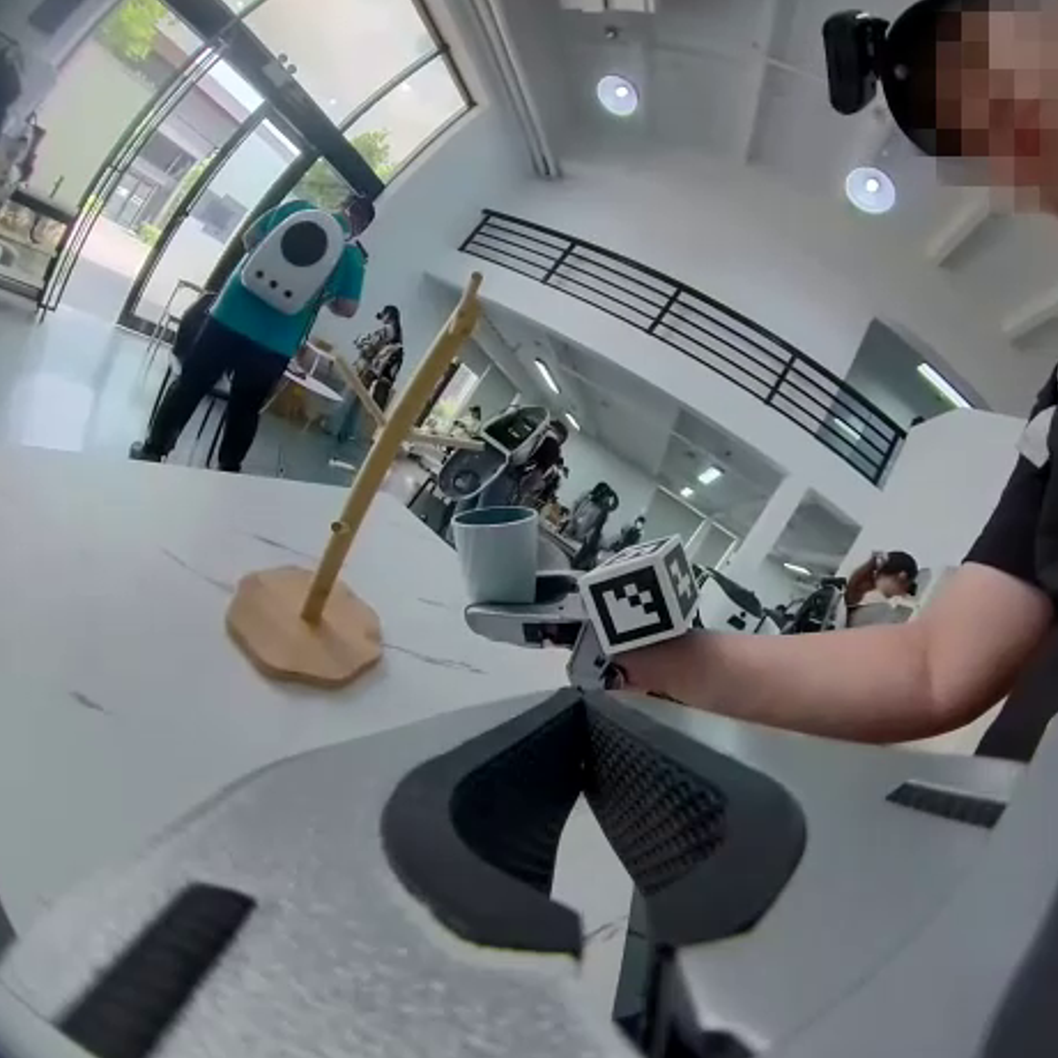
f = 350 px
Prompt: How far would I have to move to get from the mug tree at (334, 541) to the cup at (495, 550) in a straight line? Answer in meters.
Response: 0.146 metres

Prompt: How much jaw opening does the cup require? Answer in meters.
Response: 0.071 metres

